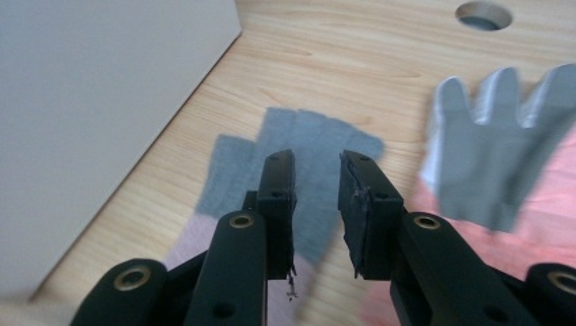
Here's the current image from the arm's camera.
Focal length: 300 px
The pink cuff located at column 193, row 238 is at a depth of 19.3 centimeters.
Comparing how far the white bin located at column 102, row 102 and the point at column 155, row 80 are from the camera, the farther is the point at column 155, row 80.
Of the point at column 262, row 140 and the point at column 328, row 268, the camera is farther from the point at column 262, row 140.
From the look of it, the point at column 64, row 55 is 15.6 centimeters from the camera.
The z-distance from the camera to the point at column 573, row 192 is 13.8 centimeters.
